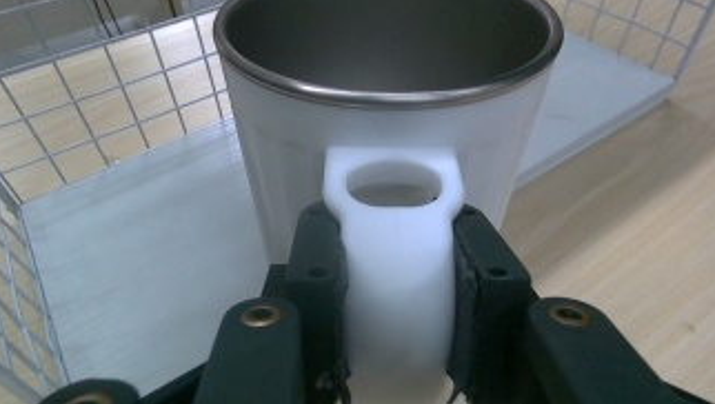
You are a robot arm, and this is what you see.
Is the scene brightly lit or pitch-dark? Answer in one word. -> Bright
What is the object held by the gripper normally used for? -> It is normally used for drinking beverages.
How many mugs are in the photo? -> There is one mug.
Kindly provide the distance between the mug @ (387, 109) and the flat white handle @ (394, 265). Measure in centimeters. Format: JSON -> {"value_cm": 3.2}
